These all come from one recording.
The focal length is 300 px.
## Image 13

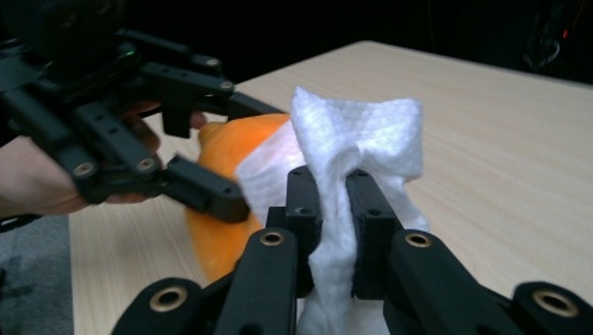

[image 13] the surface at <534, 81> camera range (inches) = 16.7
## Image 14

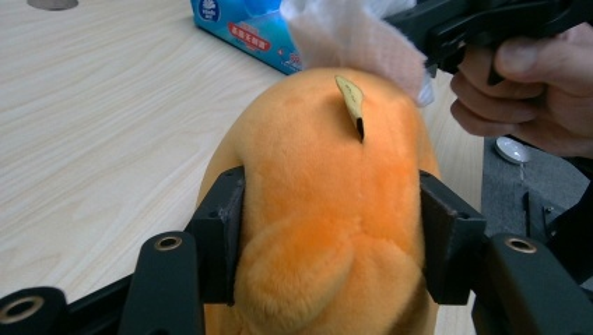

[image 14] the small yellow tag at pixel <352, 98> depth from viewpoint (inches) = 3.1
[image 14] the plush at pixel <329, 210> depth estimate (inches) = 2.9
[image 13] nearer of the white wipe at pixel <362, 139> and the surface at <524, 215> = white wipe at pixel <362, 139>
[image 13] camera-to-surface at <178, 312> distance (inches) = 2.0
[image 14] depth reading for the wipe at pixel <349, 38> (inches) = 4.3
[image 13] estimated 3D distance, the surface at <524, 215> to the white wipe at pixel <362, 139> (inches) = 8.7
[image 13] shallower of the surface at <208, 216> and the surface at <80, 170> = surface at <80, 170>
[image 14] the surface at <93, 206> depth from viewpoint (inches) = 7.6
